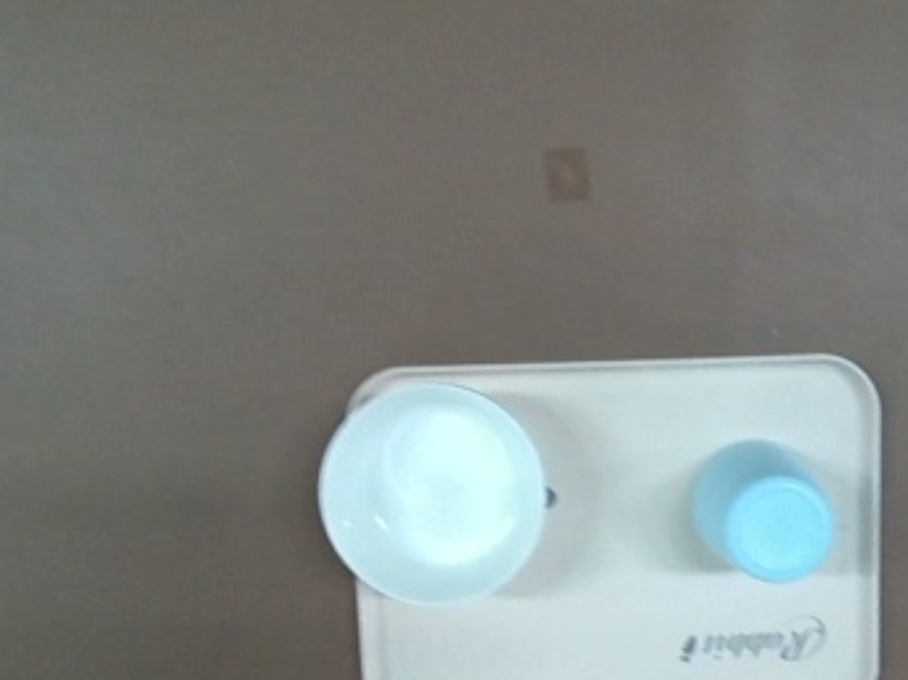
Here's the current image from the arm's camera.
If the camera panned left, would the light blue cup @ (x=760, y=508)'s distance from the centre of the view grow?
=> yes
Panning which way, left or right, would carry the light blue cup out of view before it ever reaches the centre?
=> left
